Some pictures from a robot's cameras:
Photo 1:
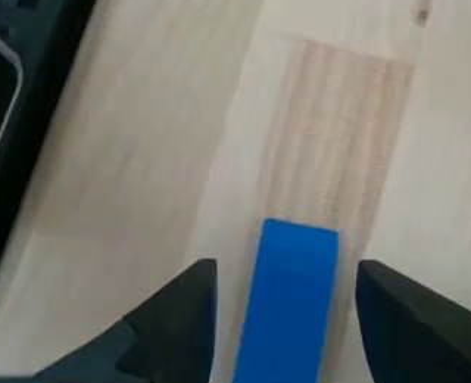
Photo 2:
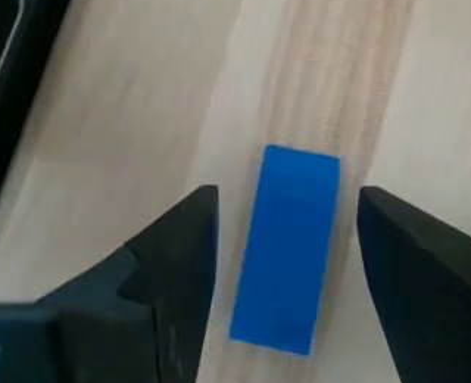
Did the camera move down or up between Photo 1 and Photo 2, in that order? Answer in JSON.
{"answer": "down"}
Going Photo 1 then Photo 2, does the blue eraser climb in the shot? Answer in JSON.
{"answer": "yes"}
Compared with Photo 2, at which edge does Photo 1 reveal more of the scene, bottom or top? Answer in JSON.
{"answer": "top"}
